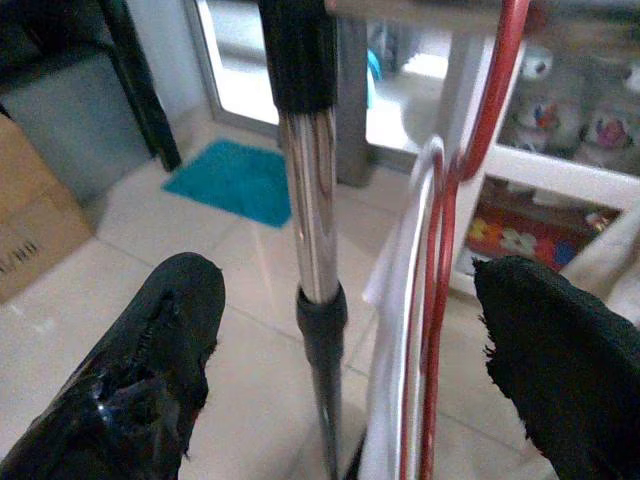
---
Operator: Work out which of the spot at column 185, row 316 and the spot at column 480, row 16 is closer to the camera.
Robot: The spot at column 185, row 316
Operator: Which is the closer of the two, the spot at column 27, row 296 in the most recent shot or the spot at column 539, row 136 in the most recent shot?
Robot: The spot at column 539, row 136 in the most recent shot
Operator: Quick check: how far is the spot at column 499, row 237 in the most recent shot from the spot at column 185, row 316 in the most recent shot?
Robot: 102.7 cm
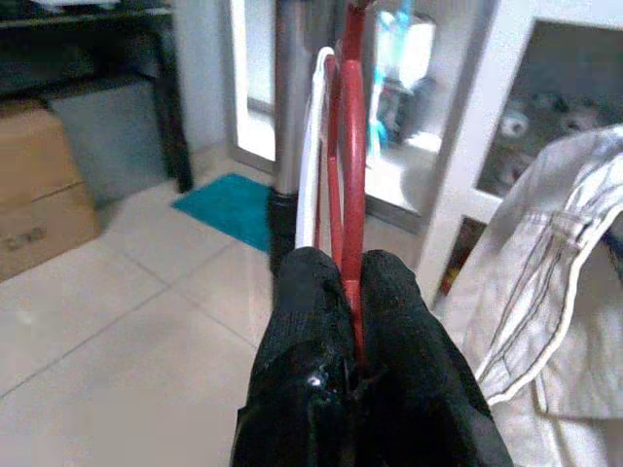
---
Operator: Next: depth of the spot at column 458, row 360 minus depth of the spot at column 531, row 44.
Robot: -59.0 cm
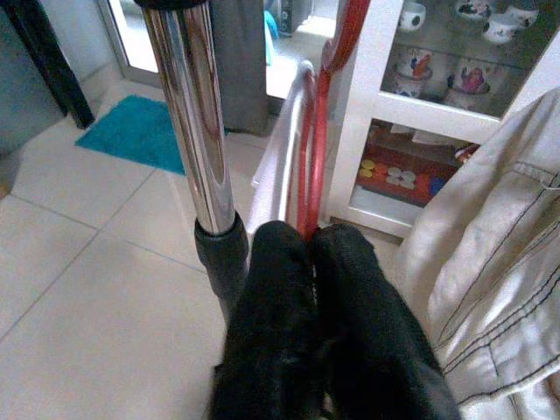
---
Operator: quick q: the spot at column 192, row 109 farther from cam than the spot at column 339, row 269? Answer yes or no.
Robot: Yes
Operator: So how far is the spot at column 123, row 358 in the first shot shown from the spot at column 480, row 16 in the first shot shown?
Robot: 10.7 cm
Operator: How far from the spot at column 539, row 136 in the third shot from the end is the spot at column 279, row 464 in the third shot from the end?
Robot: 84.8 cm
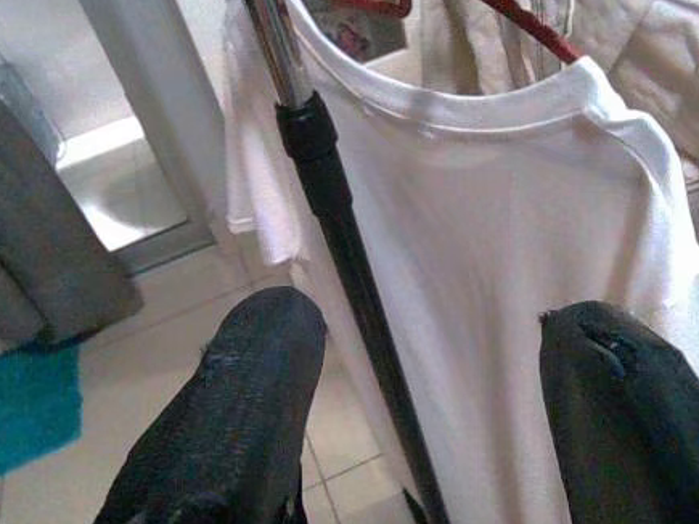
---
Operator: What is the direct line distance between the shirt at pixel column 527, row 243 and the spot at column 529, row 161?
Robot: 5.7 cm
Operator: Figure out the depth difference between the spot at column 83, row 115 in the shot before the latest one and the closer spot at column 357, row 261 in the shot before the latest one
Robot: 121.7 cm
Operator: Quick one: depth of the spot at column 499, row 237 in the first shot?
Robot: 98.9 cm
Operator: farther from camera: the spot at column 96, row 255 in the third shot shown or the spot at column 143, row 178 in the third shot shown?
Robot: The spot at column 143, row 178 in the third shot shown
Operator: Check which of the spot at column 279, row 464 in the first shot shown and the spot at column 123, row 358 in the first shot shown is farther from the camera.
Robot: The spot at column 279, row 464 in the first shot shown
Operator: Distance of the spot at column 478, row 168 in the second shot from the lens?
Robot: 75.1 cm
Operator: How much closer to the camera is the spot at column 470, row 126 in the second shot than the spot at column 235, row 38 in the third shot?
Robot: 25.8 cm
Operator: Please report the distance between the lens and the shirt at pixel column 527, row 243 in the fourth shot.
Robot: 36.7 cm
